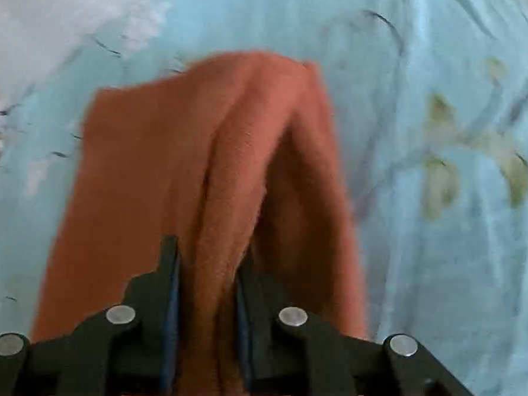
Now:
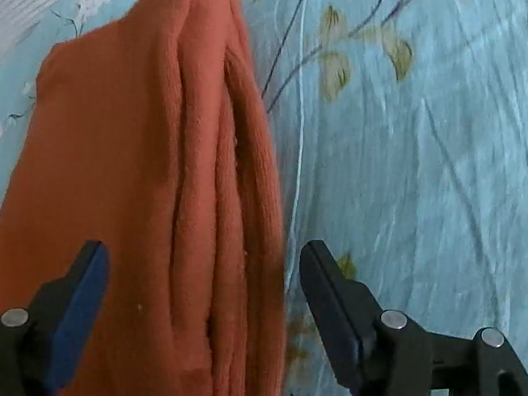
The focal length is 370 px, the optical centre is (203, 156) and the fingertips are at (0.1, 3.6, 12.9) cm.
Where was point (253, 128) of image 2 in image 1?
[336, 234]
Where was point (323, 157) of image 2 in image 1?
[418, 286]
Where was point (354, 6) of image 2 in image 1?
[464, 97]
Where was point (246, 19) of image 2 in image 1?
[330, 92]
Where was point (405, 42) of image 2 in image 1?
[523, 158]
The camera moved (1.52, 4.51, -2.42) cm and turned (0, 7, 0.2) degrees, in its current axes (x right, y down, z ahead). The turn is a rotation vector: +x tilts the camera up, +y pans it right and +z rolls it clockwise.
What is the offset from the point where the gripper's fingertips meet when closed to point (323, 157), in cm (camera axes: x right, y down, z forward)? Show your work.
In image 1: (418, 286)
Lens distortion: too large to triangulate
Depth ≈ 13.9 cm
Right of the camera ≈ 4.7 cm
Down from the camera ≈ 0.1 cm
Offset = (right, down, depth) - fingertips = (4.7, 0.1, 13.9) - (0.1, 3.6, 12.9) = (4.6, -3.5, 1.0) cm
Between the fingers? no
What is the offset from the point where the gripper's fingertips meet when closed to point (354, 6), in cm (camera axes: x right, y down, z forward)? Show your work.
In image 1: (464, 97)
Lens distortion: too large to triangulate
Depth ≈ 14.8 cm
Right of the camera ≈ 6.9 cm
Down from the camera ≈ -6.8 cm
Offset = (right, down, depth) - fingertips = (6.9, -6.8, 14.8) - (0.1, 3.6, 12.9) = (6.8, -10.4, 1.9) cm
Between the fingers? no
